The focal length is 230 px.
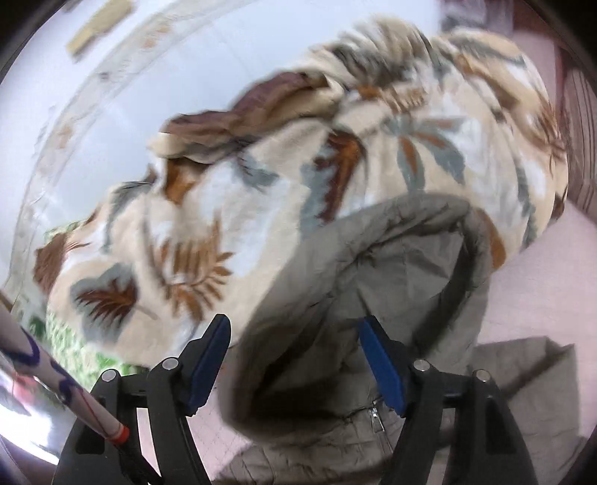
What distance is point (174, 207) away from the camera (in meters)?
0.253

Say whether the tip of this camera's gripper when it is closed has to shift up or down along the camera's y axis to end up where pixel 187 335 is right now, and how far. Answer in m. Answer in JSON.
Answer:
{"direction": "down", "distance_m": 0.052}

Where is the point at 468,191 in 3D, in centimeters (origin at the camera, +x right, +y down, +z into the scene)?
(19.0, -7.2, 19.2)

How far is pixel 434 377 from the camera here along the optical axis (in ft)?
0.201

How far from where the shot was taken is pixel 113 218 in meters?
0.275

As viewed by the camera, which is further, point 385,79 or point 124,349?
point 385,79

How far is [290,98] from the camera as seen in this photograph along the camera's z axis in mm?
213

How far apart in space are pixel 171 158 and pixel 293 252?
242 mm

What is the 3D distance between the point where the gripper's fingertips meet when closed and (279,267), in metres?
0.104

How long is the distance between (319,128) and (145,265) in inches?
10.14

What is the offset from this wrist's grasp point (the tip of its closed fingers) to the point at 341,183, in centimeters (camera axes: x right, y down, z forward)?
(4.3, -10.7, 8.1)

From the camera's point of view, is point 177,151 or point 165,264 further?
point 177,151

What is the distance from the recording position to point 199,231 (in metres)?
0.250

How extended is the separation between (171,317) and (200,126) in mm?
237

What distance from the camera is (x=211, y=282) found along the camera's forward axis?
247 millimetres

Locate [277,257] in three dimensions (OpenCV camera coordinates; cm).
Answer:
(-1.8, 0.1, 22.9)

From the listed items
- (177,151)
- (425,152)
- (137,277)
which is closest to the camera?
(425,152)

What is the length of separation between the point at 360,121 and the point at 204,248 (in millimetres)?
227

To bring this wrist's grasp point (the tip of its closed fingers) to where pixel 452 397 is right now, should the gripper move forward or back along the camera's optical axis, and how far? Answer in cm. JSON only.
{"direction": "back", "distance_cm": 7.3}

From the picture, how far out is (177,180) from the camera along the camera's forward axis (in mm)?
284

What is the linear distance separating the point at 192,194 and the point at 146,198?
91 millimetres

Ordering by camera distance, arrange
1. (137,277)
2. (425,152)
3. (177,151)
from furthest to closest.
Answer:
(177,151)
(137,277)
(425,152)

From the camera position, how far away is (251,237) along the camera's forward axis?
0.782ft

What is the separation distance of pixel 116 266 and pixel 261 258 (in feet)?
0.703

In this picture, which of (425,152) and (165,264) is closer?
(425,152)

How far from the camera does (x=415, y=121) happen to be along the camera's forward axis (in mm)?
216

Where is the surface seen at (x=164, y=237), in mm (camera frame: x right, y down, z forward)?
(-156, -24, 241)
